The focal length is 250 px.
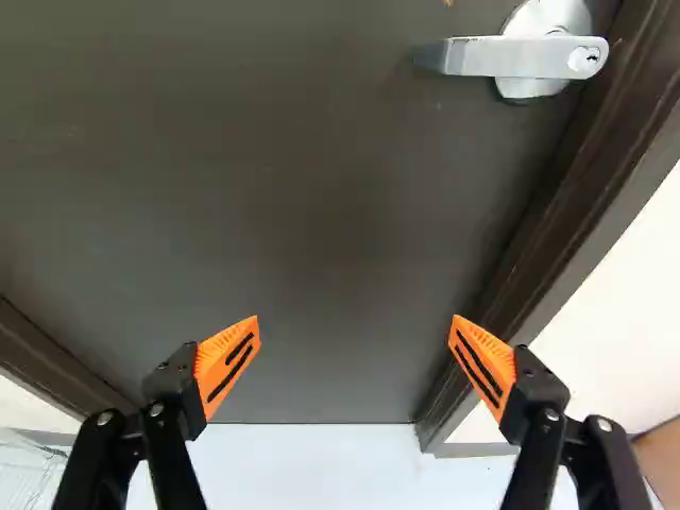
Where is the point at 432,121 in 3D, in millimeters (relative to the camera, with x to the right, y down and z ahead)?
(93, -158, 278)

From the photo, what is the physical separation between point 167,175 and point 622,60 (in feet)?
1.604

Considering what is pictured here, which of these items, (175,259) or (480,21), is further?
(175,259)

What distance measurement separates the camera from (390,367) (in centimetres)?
63.5

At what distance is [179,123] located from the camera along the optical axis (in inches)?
10.99

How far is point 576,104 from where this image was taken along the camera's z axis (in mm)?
266

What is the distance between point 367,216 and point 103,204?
0.363m

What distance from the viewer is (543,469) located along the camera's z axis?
8.4 cm

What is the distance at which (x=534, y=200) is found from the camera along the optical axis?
330mm

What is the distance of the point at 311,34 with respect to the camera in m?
0.231

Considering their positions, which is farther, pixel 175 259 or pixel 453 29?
pixel 175 259

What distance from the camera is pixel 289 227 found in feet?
1.205

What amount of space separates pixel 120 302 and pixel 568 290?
73.3 cm

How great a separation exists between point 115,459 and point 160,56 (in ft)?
1.070

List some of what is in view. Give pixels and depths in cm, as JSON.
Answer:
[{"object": "handle", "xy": [531, 52], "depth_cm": 18.3}]

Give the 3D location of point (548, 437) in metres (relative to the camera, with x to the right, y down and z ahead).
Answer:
(0.076, 0.066, 0.095)

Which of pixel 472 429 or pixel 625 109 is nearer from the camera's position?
pixel 625 109

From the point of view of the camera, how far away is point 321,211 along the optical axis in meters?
0.350
